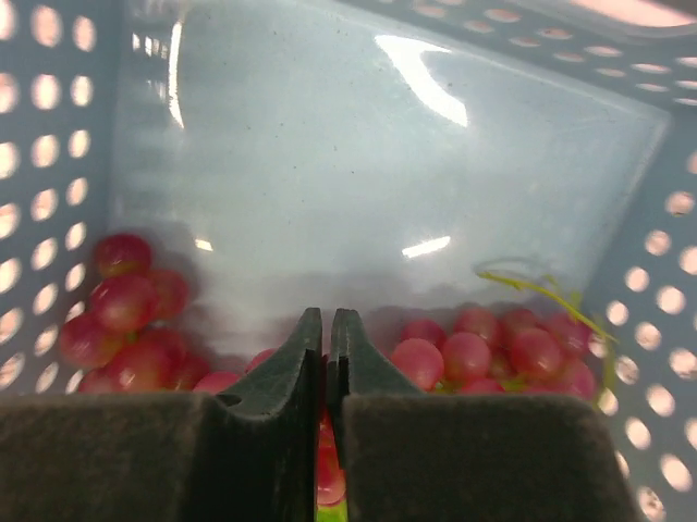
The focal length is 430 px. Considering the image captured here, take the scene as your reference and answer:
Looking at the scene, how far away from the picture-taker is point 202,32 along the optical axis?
0.133 m

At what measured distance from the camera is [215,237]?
0.517 ft

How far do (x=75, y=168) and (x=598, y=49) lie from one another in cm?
15.5

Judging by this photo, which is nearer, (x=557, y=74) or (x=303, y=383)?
(x=303, y=383)

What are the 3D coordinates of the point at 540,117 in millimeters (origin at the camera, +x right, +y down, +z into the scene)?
(67, -51, 150)

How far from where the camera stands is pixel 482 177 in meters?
0.158

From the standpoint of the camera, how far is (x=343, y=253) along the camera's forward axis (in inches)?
6.49

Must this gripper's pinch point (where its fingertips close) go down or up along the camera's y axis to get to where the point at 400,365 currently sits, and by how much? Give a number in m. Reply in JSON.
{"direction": "down", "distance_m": 0.019}

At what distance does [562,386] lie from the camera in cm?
15.6

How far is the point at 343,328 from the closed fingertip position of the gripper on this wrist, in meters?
0.030

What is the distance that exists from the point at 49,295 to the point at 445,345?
0.455 feet

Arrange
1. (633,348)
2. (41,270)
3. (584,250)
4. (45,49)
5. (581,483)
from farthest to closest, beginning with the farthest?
1. (584,250)
2. (633,348)
3. (41,270)
4. (45,49)
5. (581,483)

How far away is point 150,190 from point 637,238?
175 mm

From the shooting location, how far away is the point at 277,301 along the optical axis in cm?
17.0

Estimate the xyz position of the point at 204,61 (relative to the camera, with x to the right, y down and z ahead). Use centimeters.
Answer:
(-4.7, -6.4, 13.6)

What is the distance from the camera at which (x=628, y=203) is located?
16.0 centimetres

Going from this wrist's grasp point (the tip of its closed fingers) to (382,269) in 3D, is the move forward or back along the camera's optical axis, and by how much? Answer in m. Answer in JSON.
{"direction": "forward", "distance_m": 0.020}

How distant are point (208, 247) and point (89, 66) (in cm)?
6.7

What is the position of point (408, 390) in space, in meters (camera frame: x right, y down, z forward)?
(0.011, 0.024, 0.080)

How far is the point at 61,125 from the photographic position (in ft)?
0.392

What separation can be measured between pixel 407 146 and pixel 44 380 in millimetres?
148

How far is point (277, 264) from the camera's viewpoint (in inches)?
6.47

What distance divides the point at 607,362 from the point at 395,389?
11.9 cm

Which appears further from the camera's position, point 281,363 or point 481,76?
point 481,76

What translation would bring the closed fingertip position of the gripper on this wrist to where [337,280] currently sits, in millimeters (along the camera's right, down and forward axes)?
(2, -12, 20)

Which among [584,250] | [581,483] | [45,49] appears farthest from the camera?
[584,250]

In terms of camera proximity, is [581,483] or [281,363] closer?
[581,483]
